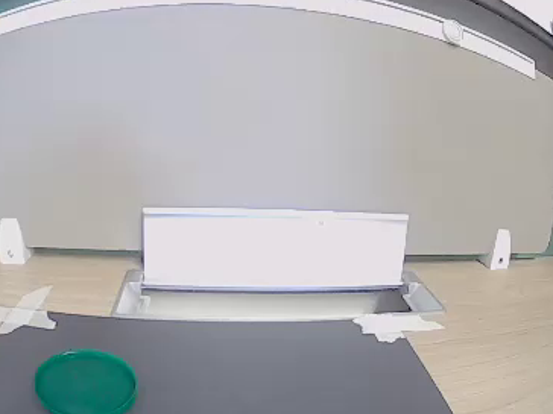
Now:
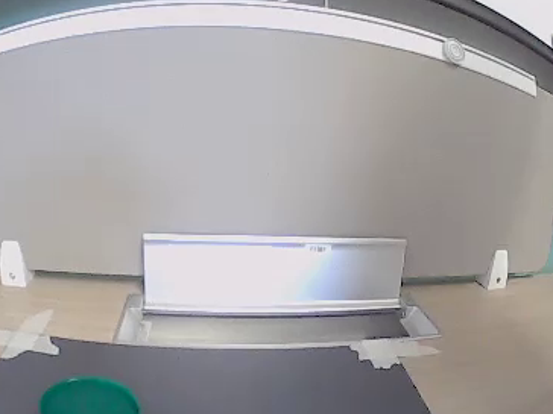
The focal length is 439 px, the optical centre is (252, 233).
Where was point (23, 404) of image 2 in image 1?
[18, 379]
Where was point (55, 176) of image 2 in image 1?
[56, 152]
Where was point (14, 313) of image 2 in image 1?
[12, 290]
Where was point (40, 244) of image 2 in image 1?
[38, 220]
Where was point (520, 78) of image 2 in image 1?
[519, 60]
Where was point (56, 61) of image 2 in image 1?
[59, 39]
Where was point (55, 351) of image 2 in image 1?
[51, 325]
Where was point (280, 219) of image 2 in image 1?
[281, 192]
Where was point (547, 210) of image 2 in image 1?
[548, 192]
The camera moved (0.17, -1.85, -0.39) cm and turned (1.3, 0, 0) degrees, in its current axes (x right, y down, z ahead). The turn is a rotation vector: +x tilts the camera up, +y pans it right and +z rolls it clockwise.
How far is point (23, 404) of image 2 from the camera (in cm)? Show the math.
Match in image 1: (18, 379)
Lens distortion: too large to triangulate
Estimated depth ≈ 27.5 cm
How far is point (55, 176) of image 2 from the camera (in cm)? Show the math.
Match in image 1: (56, 152)
Lens distortion: too large to triangulate
Estimated depth ≈ 45.4 cm
